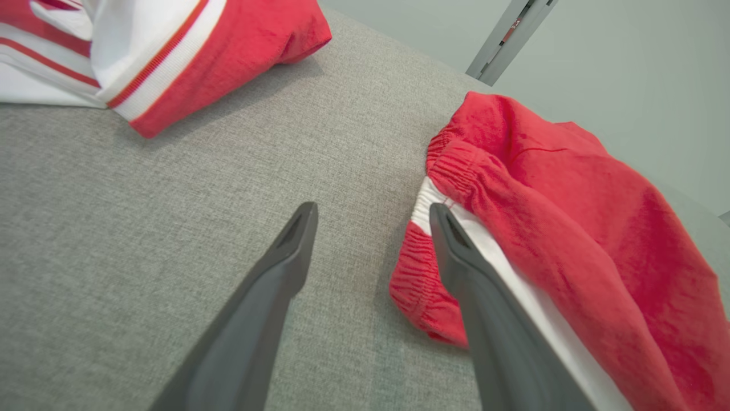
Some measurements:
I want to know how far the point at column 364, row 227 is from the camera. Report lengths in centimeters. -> Roughly 15.4cm.
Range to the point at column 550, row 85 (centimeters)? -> Roughly 65.2cm.
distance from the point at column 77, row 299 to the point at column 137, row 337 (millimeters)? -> Roughly 27mm.
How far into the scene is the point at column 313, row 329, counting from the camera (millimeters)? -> Roughly 120mm.
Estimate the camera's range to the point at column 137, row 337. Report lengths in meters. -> Roughly 0.099m.
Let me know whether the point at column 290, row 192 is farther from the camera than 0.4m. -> No.
